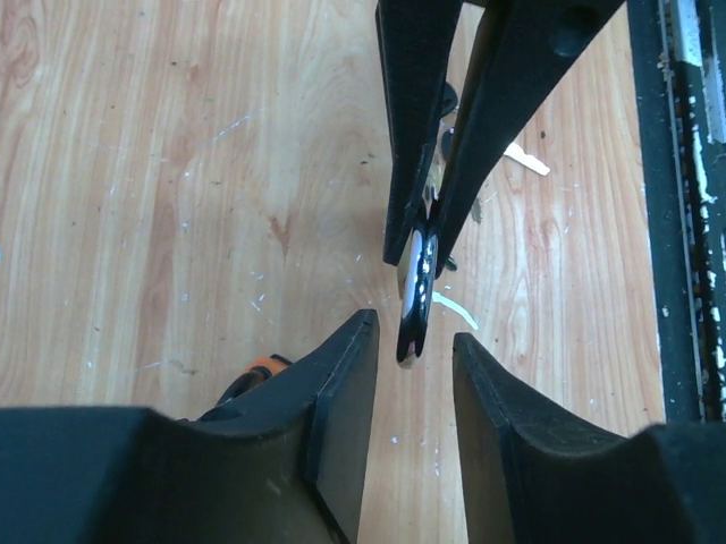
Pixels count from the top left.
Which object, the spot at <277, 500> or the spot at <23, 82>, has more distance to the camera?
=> spot at <23, 82>
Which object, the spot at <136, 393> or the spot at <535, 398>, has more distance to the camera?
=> spot at <136, 393>
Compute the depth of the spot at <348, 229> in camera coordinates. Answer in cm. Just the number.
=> 26.8
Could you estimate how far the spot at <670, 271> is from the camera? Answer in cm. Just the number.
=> 26.3
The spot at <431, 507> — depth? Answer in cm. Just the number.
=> 23.4
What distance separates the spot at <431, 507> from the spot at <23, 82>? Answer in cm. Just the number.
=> 32.6
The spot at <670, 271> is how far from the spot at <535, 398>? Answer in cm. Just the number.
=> 22.6
